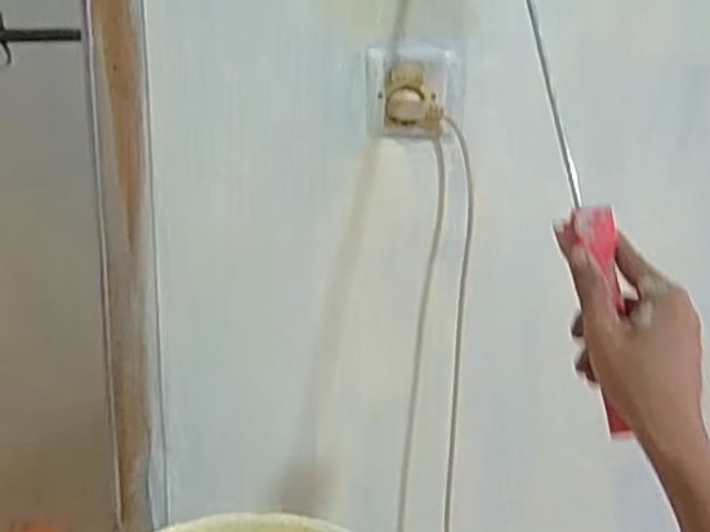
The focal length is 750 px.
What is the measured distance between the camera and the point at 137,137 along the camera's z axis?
66.9 centimetres

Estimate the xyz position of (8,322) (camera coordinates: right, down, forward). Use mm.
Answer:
(-990, 138, 2394)

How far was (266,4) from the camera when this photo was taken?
25.43 inches

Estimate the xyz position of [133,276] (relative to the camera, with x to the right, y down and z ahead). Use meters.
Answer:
(-0.193, 0.003, 0.711)

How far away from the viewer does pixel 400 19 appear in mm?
679

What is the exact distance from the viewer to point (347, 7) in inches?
26.00

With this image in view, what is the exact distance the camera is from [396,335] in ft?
2.646

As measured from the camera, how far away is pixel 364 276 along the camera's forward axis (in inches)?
30.37

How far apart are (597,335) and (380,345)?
38.5cm

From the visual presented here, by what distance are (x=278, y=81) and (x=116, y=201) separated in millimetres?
174

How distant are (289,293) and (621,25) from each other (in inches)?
17.76

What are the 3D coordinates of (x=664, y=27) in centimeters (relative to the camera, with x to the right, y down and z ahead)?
(34.2, -26.2, 75.8)

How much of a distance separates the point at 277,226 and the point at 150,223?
0.112 meters

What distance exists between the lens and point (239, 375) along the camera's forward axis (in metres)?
0.770

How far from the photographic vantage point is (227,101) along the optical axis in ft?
2.221

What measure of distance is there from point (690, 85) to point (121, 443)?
69.6 cm

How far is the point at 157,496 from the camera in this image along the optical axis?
30.93 inches
